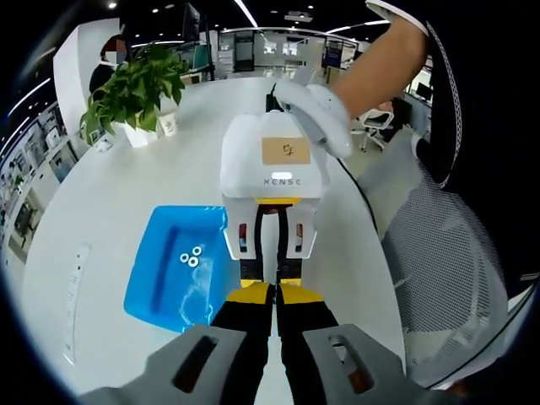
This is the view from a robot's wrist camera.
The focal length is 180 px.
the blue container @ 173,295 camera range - 193 mm
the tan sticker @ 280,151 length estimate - 24 mm
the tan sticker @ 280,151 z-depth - 90 mm
